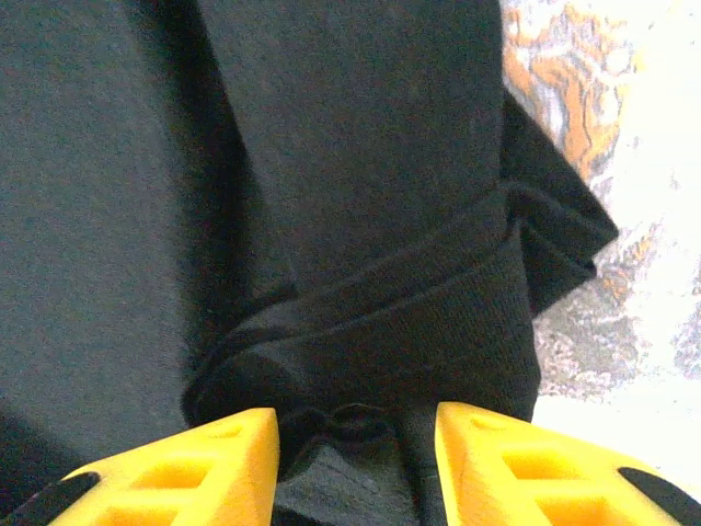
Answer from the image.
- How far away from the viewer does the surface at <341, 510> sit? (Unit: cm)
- Roughly 11.0 cm
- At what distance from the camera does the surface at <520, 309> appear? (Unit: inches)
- Roughly 3.4 in
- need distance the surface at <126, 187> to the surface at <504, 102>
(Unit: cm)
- Roughly 10.0 cm
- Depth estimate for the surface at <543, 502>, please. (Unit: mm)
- Roughly 58 mm
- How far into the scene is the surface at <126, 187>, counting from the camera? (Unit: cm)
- Roughly 11.9 cm
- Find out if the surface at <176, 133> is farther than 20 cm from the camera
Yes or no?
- No
